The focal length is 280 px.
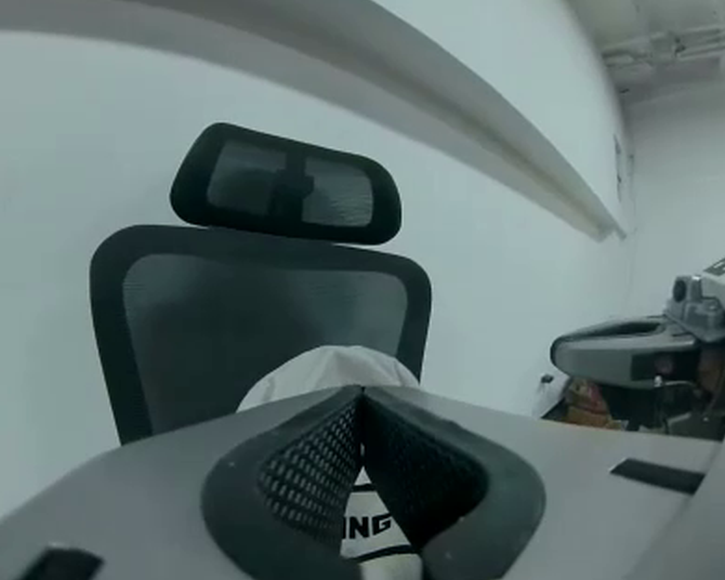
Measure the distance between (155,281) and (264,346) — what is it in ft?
0.586

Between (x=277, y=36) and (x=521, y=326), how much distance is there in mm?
1306

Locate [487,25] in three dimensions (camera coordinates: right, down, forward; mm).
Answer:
(350, -702, 523)

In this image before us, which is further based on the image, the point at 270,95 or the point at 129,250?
the point at 270,95

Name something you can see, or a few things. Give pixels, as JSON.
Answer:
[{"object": "bag", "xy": [315, 374]}]

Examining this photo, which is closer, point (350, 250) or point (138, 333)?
point (138, 333)

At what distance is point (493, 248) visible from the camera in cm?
91.9

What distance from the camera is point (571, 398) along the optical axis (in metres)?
1.699

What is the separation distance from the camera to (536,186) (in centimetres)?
108.7

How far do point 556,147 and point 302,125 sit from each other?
3.025 ft

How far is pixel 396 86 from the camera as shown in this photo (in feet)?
1.931

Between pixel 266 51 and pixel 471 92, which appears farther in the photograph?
pixel 471 92

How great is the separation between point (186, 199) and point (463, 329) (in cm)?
82.4

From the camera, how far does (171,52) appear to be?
32.1 centimetres

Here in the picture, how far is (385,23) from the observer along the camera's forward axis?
40.3cm

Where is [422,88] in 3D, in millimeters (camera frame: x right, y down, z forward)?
(165, -528, 618)

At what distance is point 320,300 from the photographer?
0.448 m

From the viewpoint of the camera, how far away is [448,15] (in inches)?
17.53
